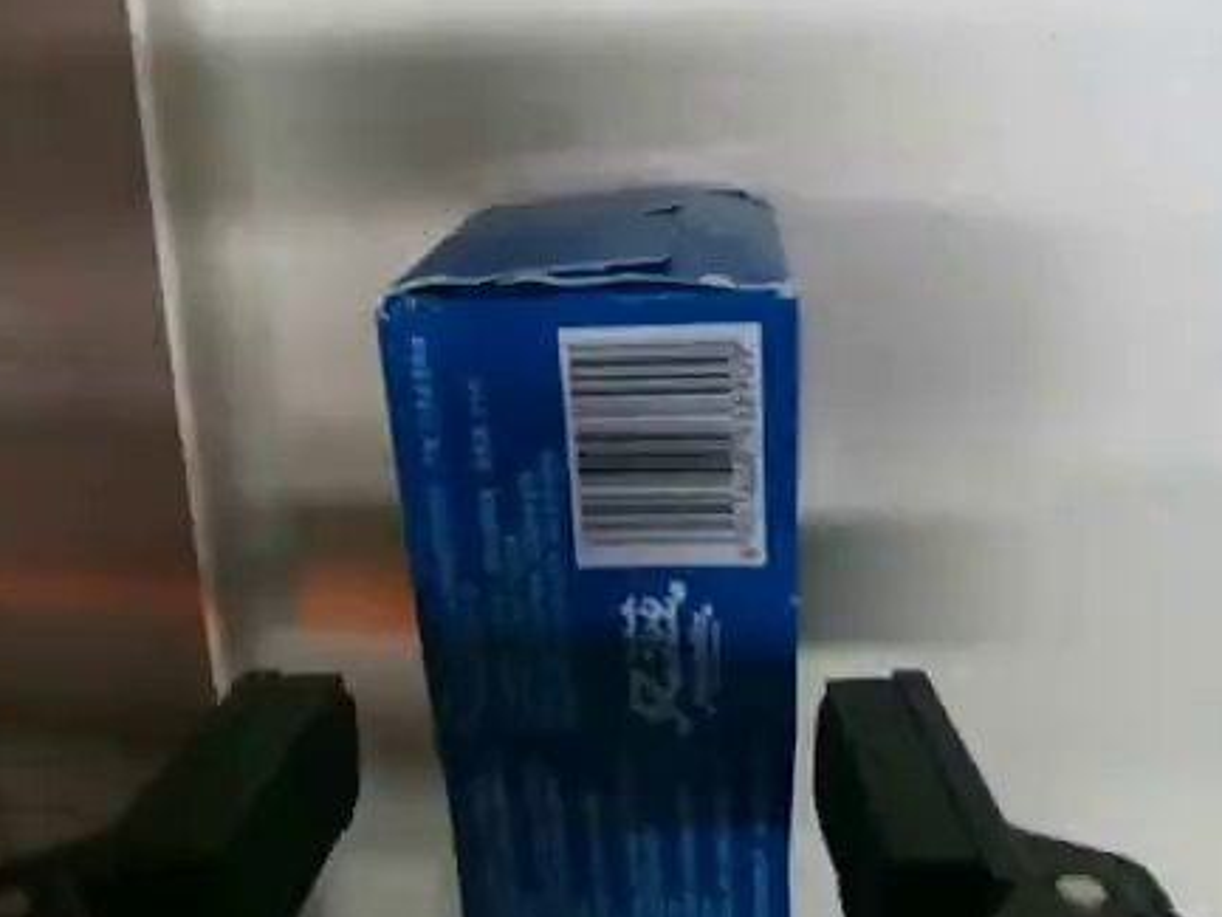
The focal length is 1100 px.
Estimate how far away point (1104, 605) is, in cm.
21.0
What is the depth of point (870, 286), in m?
0.194
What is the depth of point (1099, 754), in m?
0.221
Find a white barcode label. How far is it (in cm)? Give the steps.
Location: (664, 450)
Opposite edges: (568, 450), (763, 443)
Size in the image = sqrt((763 - 568)^2 + (450 - 443)^2) = 195 px
True size: about 2.5 cm
Depth = focal length * true size / size in the image = 1100 * 2.5 / 195 = 14.1 cm
